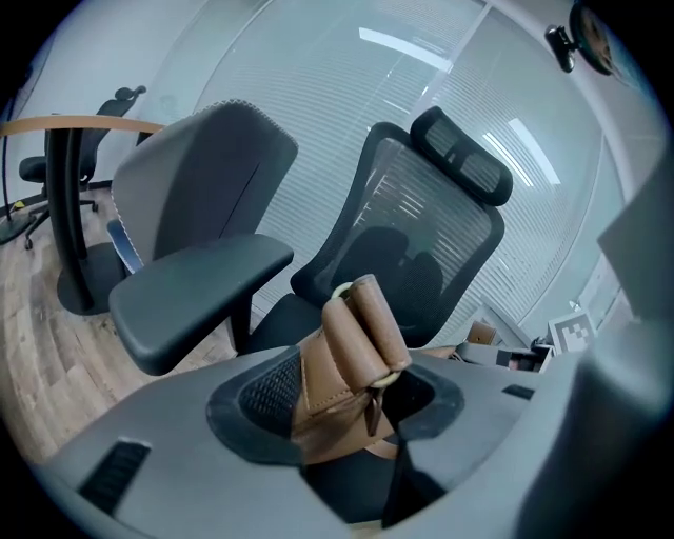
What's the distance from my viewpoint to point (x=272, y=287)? 73.6 centimetres
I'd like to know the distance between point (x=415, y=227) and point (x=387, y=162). 18.6 centimetres
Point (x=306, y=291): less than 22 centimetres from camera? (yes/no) No
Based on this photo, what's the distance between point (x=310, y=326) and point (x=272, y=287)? 42.8 centimetres
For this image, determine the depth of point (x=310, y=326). 39.2 centimetres
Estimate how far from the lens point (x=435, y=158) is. 34.8 centimetres
